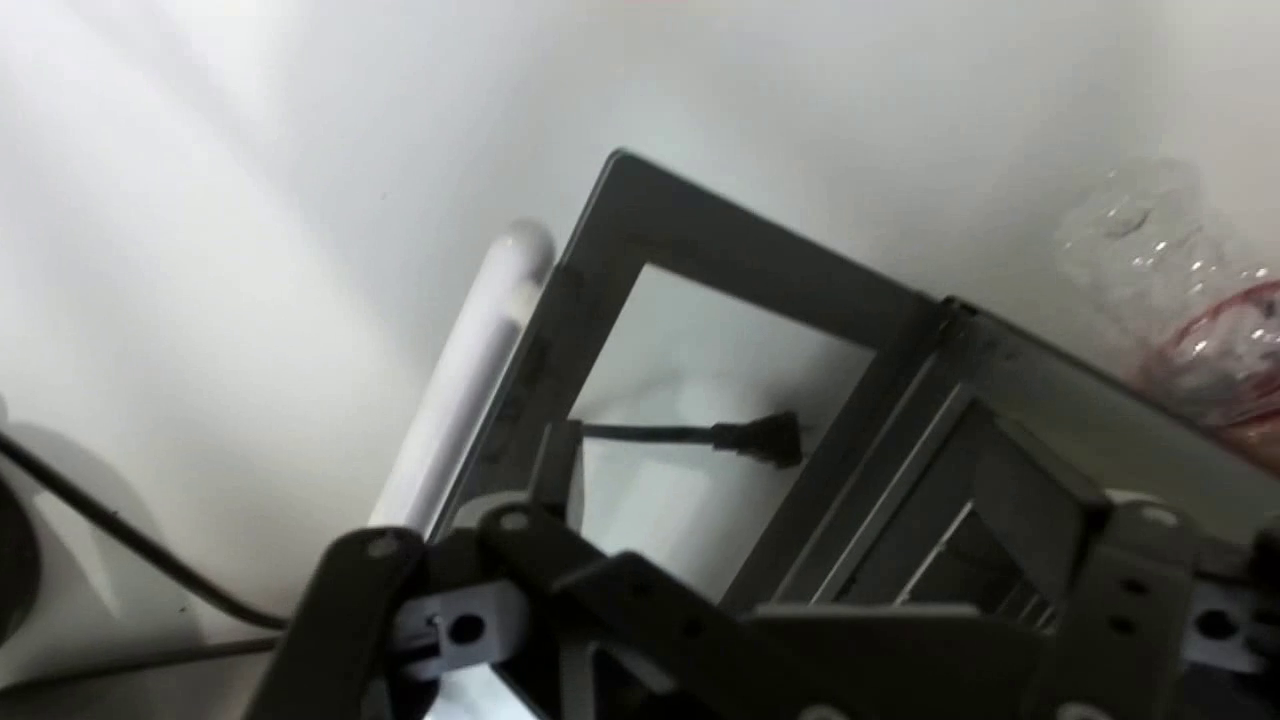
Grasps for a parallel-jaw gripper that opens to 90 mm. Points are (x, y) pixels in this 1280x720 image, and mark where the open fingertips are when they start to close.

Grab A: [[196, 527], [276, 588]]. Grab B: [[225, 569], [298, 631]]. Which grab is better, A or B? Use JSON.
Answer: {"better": "B", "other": "finger_hits_object"}

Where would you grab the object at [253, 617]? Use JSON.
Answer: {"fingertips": [[241, 641], [259, 559]]}

